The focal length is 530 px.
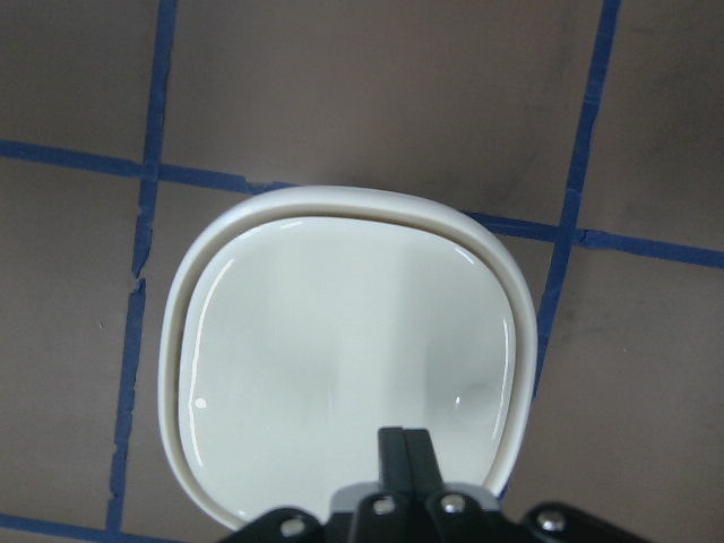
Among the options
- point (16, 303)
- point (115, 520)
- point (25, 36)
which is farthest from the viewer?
point (115, 520)

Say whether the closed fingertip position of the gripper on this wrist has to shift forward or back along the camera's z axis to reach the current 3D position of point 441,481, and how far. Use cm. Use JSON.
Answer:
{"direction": "back", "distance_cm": 3.3}

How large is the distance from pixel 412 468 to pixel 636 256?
0.221 meters

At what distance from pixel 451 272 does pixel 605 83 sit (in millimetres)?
166

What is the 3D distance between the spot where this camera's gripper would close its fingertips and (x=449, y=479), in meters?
0.046

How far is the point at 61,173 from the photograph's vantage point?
0.932 ft

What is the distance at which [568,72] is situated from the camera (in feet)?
0.903

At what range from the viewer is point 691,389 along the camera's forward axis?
307 millimetres

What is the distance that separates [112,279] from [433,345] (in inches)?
7.81

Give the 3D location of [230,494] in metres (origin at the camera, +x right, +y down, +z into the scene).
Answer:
(-0.051, 0.085, 0.199)

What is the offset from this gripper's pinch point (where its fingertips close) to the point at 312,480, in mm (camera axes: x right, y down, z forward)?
(-31, 22, 39)

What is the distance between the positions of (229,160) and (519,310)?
17.5cm

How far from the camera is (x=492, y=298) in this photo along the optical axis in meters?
0.186

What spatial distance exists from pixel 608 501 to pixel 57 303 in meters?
0.346

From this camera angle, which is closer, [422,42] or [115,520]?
[422,42]

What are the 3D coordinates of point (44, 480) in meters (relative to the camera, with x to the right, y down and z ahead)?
(-0.195, 0.127, 0.318)

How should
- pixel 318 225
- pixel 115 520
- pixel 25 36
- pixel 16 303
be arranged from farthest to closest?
pixel 115 520, pixel 16 303, pixel 25 36, pixel 318 225

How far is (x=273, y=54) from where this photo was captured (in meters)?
0.273

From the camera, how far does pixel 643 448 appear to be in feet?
1.029

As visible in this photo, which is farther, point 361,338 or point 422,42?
point 422,42

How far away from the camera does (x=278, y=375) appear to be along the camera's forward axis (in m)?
0.193

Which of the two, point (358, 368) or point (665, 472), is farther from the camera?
point (665, 472)

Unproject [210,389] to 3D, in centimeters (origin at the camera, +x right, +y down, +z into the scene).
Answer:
(-5.6, 4.3, 19.3)

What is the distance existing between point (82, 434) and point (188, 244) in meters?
0.135

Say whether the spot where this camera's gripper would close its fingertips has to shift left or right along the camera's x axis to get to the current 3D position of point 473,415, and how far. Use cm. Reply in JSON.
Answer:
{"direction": "right", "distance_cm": 2.8}

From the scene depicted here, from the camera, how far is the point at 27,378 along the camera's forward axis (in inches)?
12.09

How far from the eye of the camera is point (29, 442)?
0.314 m
